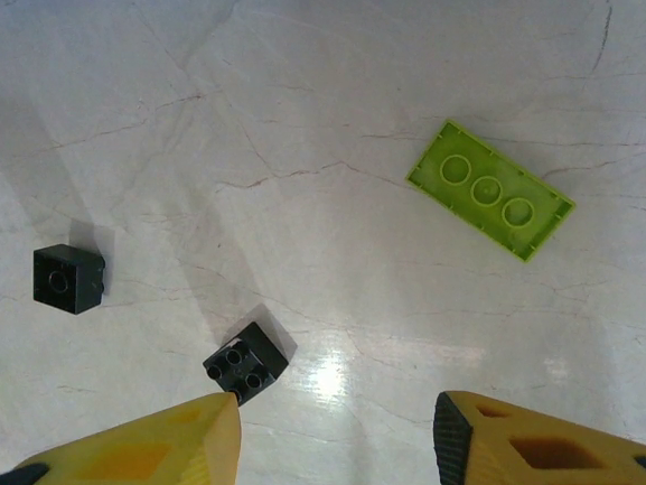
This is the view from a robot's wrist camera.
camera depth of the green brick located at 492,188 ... 18.9 cm.
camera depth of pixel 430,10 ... 18.9 cm.
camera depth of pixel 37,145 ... 26.4 cm.
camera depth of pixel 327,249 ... 22.5 cm.
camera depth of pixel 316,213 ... 22.2 cm.
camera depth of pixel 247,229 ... 23.5 cm.
